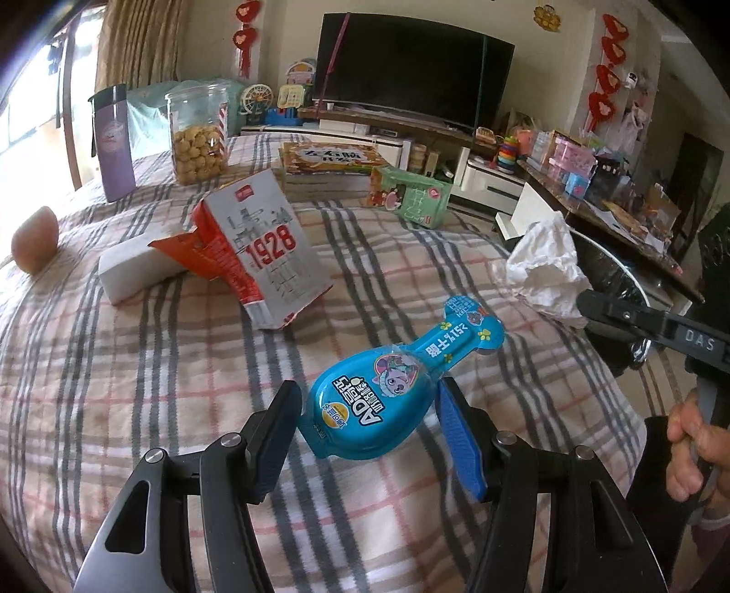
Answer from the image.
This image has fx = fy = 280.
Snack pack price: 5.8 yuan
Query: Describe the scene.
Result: A black gripper reaches over a table with a plaid cloth in a living room, around a blue spoon-shaped package. Other items on the table include a red and white carton, a jar of round snacks, a purple bottle and a crumpled white tissue. A television and red hanging decorations are in the background.
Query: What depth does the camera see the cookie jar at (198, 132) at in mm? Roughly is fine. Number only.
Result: 283
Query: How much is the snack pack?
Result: 5.8 yuan
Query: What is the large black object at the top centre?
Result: A television
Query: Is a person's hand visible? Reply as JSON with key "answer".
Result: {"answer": "yes"}
